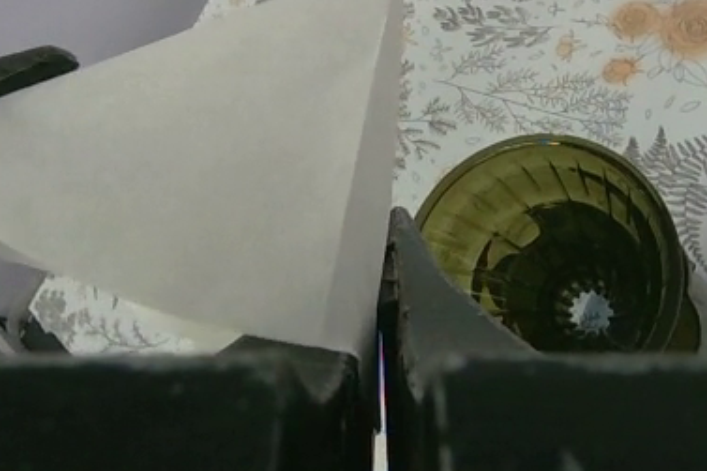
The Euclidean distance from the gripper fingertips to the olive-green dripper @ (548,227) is 175 mm.
